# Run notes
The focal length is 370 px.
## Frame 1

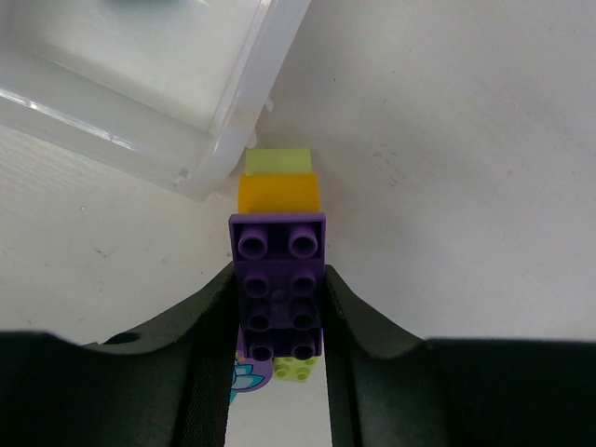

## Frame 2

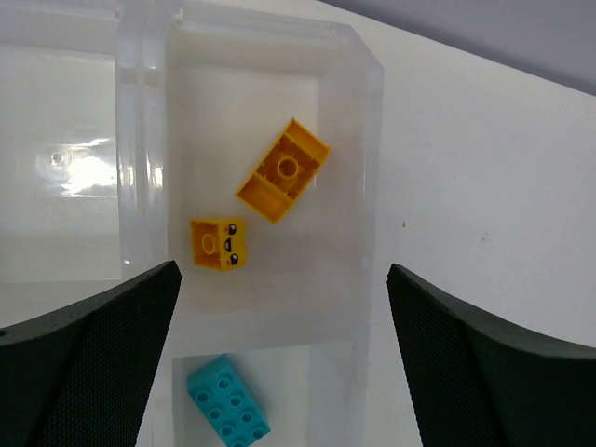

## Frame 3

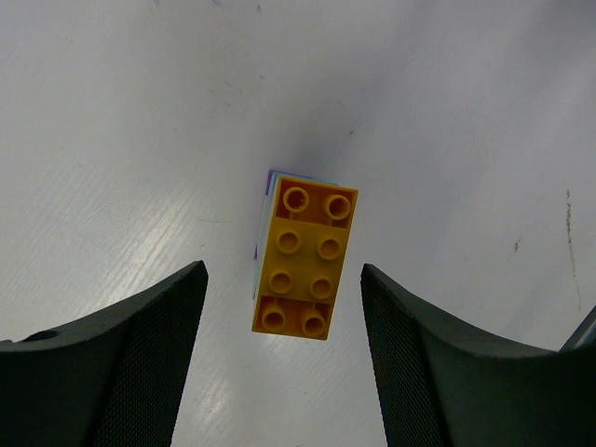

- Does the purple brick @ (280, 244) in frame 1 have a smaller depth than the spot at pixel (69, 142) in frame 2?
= yep
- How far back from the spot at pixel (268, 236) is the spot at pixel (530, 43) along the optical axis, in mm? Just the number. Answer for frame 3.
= 112
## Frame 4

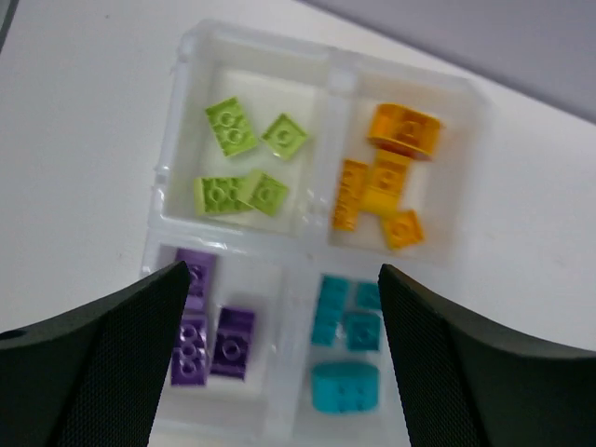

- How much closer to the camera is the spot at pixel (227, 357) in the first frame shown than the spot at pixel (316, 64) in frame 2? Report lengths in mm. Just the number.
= 122
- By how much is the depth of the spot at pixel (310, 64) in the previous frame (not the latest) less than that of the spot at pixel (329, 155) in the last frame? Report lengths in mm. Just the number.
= 50
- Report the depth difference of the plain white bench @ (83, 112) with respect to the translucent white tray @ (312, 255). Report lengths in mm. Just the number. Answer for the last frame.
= 56
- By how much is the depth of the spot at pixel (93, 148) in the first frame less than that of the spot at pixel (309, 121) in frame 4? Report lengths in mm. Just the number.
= 195
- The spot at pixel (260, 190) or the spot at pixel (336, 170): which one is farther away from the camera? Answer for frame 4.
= spot at pixel (260, 190)
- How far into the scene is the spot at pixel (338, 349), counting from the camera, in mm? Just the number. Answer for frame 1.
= 88
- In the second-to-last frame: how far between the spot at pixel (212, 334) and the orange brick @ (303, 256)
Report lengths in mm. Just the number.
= 151
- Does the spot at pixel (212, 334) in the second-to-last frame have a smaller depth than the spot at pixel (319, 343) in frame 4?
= yep
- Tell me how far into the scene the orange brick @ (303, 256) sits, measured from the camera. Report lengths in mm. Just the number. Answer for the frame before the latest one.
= 139
